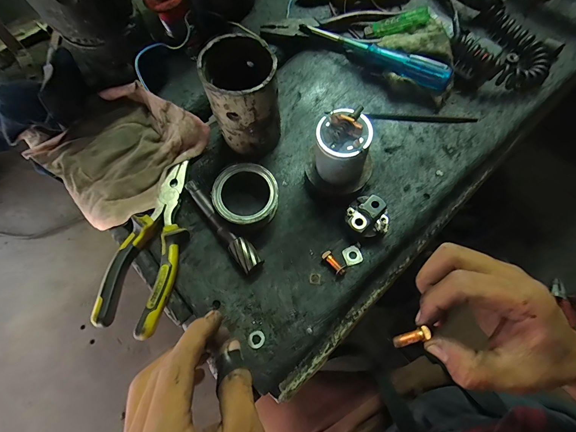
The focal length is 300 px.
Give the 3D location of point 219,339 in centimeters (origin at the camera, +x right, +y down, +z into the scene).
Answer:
(-5.3, 9.5, 23.7)

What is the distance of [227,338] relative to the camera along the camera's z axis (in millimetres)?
245

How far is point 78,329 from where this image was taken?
116.3 cm

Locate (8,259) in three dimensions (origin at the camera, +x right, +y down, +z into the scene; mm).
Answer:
(-1138, 175, 1292)

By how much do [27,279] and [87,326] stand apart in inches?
14.03

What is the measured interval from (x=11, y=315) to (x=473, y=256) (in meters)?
1.572

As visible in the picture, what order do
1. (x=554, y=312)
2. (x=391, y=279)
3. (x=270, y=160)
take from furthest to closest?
1. (x=270, y=160)
2. (x=391, y=279)
3. (x=554, y=312)

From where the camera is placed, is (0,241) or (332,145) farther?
(0,241)

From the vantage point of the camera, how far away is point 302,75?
38.3 centimetres

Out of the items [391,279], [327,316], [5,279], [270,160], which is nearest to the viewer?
[327,316]

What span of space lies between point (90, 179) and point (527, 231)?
4.942 feet

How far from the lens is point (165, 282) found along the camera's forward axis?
0.919 ft

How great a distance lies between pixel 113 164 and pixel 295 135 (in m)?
0.202

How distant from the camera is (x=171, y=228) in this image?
0.985 feet

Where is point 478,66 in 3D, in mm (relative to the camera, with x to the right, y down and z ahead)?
(224, -176, 334)

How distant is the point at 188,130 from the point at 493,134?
0.347 meters

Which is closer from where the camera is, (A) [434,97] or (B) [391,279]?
(B) [391,279]

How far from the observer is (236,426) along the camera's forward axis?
0.194 m

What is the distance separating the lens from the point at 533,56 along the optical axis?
35.2cm

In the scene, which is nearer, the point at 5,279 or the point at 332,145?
the point at 332,145

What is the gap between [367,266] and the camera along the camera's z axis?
11.76 inches

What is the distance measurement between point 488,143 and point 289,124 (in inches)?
9.19

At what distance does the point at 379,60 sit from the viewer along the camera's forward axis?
35.7 centimetres
